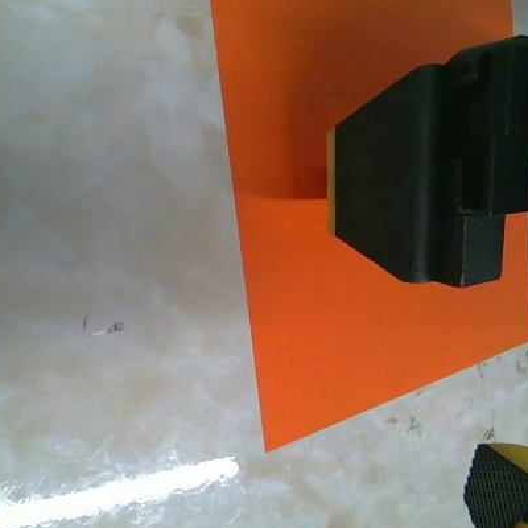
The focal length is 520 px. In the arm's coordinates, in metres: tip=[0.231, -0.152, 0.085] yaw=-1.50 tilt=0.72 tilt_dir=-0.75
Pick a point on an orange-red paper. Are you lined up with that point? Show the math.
Orange-red paper: at (317, 31)
Going straight down, the gripper lands at: (79, 391)
Offset right in the picture ≈ 0.092 m
Offset up in the picture ≈ 0.133 m
Picture right, in the arm's axes = (cos(yaw), sin(yaw)) = (cos(-1.50), sin(-1.50)) = (0.071, -0.997)
Picture up, in the arm's axes = (-sin(yaw), cos(yaw)) = (0.997, 0.071)
Move = offset right · picture right + offset up · picture up = 0.092 · (0.071, -0.997) + 0.133 · (0.997, 0.071) = (0.139, -0.082) m
New position = tip + move = (0.231, -0.152) + (0.139, -0.082) = (0.370, -0.234) m
Length of the move = √(0.139² + (-0.082)²) = 0.161 m
Lined up (within 0.02 m)? 0.161 ≥ 0.02, so no
